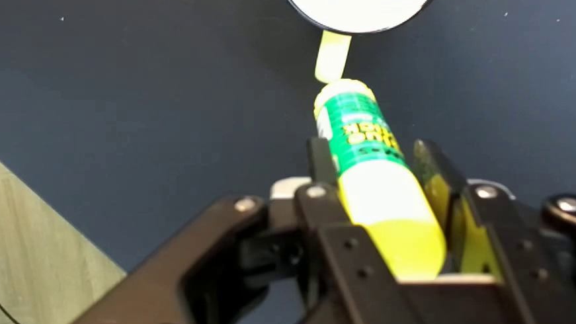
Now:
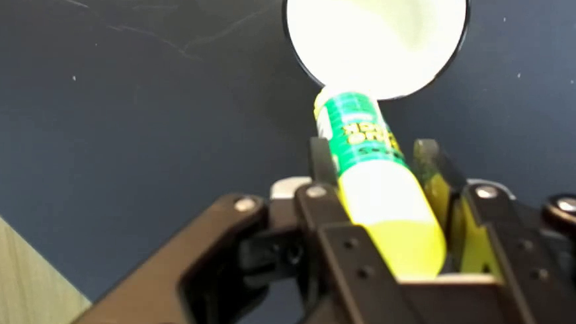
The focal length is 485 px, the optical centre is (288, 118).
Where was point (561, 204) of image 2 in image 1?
on the gripper
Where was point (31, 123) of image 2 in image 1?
[22, 65]
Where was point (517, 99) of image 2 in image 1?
[503, 39]
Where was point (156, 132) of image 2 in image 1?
[146, 74]
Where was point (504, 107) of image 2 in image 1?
[489, 47]
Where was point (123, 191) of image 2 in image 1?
[116, 132]
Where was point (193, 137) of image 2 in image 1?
[183, 78]
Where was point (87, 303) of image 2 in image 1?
[86, 252]
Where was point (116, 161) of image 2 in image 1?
[107, 103]
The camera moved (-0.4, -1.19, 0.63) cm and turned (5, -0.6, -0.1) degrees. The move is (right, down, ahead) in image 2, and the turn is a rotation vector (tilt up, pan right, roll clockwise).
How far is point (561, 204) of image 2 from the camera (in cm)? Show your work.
Same point in image 1: it moves with the camera, so can't triangulate
Depth ≈ 12.1 cm
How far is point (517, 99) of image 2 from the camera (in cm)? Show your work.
Same point in image 1: (503, 39)
Lens distortion: small
With the camera's turn undone = (503, 39) rotated by (-5, 0.6, 0.1) degrees = (507, 82)
Parallax in y = 82 − 99 = -17 px
Pixels from centre = 82 − 118 = -36 px
Depth = (focal length × move down − pixels from centre × move ahead) ÷ parallax = (485 × (-1.19) − (-36) × 0.63) ÷ (-17) = (-577.15 − (-22.68)) ÷ (-17) = -554.47 ÷ (-17) = 32.6 cm
